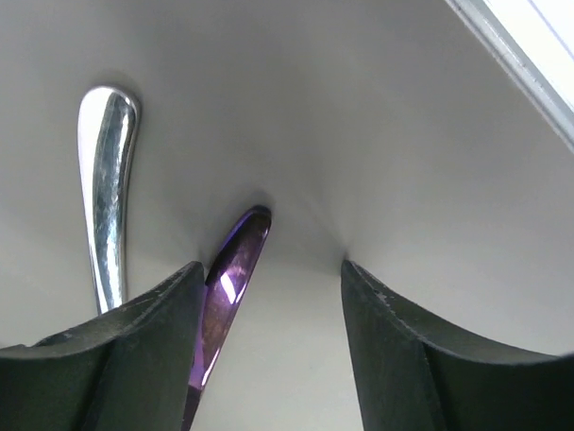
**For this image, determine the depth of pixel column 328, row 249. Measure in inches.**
5.8 inches.

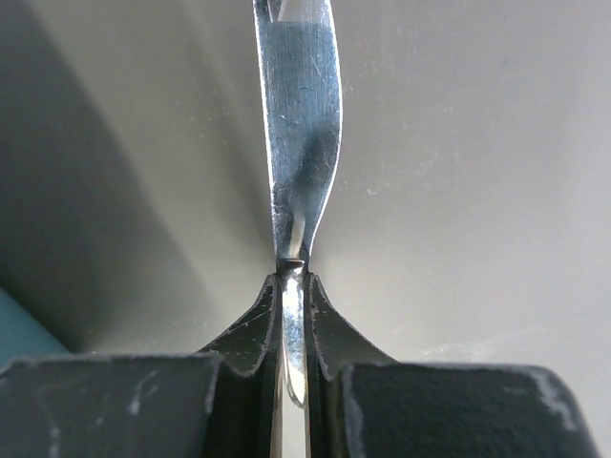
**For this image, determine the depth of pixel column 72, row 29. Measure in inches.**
4.4 inches.

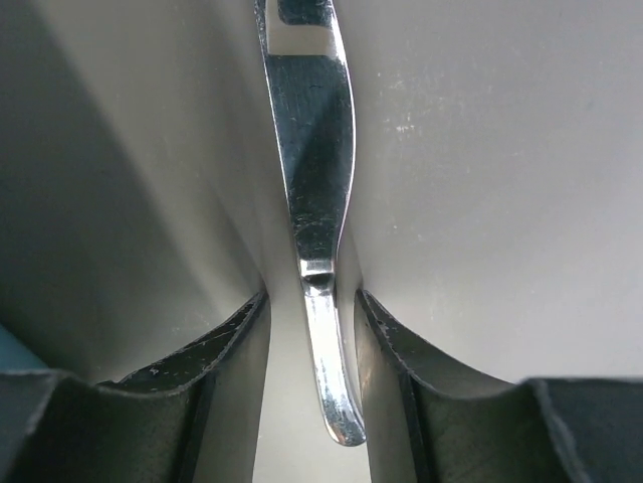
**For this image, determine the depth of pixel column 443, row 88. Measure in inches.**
4.3 inches.

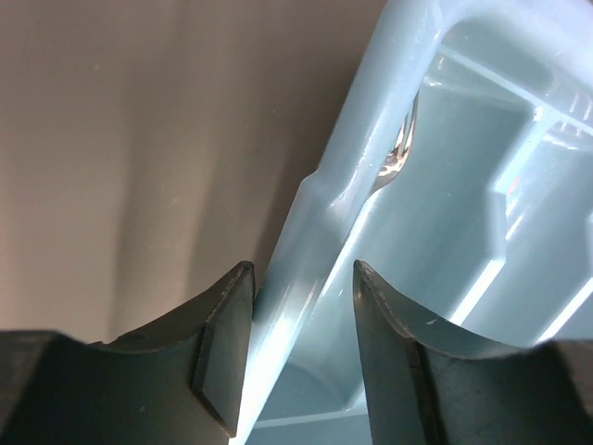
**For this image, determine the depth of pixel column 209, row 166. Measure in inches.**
7.6 inches.

